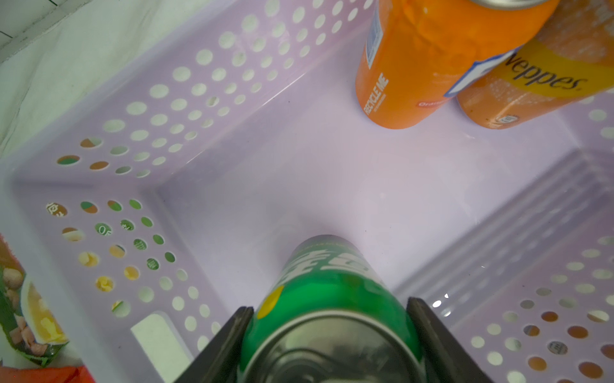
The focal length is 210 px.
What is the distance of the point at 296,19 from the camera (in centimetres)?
12.3

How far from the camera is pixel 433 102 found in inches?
4.76

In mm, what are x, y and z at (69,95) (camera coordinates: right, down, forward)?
(-201, -73, 175)

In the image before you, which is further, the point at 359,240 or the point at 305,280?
the point at 359,240

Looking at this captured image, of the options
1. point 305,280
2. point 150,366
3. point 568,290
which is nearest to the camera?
point 305,280

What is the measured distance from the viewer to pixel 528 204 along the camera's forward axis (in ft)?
0.564

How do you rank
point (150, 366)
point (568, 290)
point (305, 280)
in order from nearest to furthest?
1. point (305, 280)
2. point (150, 366)
3. point (568, 290)

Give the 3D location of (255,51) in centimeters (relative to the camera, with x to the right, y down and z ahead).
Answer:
(-3.5, -7.6, 12.4)

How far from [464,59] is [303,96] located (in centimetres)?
11.0

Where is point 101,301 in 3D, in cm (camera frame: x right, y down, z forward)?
(-10.5, 5.0, 10.5)

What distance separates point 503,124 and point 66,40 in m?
0.349

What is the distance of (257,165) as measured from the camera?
170 mm

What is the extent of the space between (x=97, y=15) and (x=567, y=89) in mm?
326

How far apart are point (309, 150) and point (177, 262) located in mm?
128

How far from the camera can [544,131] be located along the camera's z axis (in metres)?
0.172

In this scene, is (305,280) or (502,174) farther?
(502,174)

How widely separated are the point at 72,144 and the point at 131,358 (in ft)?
0.329

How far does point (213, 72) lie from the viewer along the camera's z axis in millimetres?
120

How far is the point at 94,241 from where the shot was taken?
0.386 ft

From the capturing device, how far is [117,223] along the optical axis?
0.134 meters

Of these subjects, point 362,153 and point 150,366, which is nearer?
point 150,366

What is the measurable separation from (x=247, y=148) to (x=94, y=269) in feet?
0.358

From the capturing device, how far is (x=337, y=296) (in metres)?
0.070
